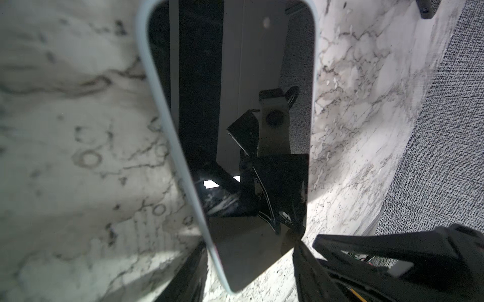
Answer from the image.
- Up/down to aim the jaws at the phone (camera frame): up
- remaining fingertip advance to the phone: 0.013m
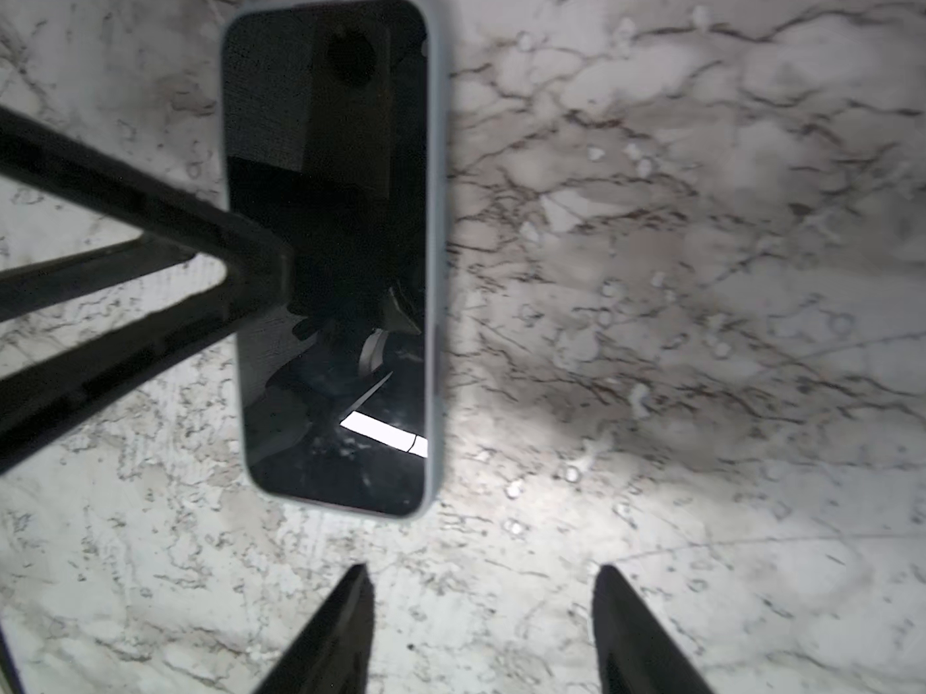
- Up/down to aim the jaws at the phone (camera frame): up
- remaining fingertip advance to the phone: 0.091m
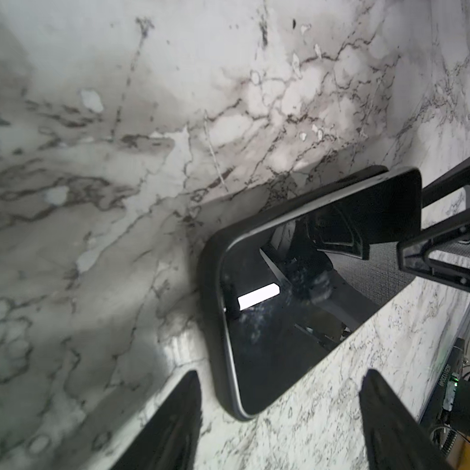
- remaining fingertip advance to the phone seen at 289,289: 0.036m
